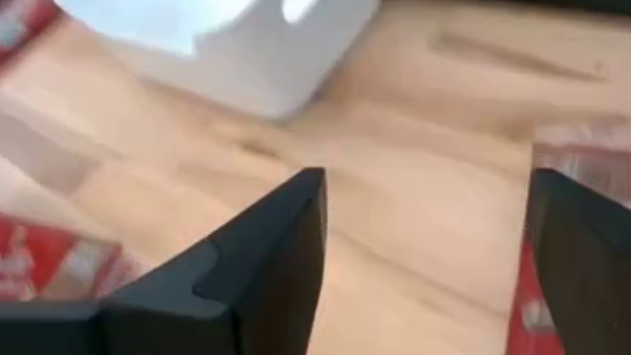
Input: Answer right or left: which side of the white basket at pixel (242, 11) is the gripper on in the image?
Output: right
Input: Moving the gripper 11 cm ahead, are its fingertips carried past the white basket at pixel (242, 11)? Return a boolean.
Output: false
